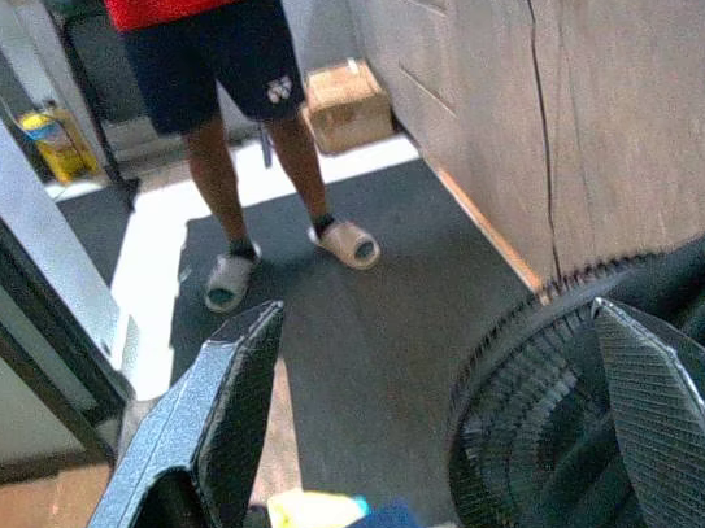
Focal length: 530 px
depth of the surface at (x=497, y=422) Answer: 45.7 cm
Tell me whether the surface at (x=101, y=308) is closer to the camera than the surface at (x=134, y=17). Answer: no
Does the surface at (x=618, y=414) or the surface at (x=322, y=414) sit farther from the camera? Answer: the surface at (x=322, y=414)
Work out how far the surface at (x=497, y=422) is from the surface at (x=525, y=96). Answer: 70.5 cm
Tell me the distance from the viewpoint to the surface at (x=525, y=96). Answer: 96.5 cm
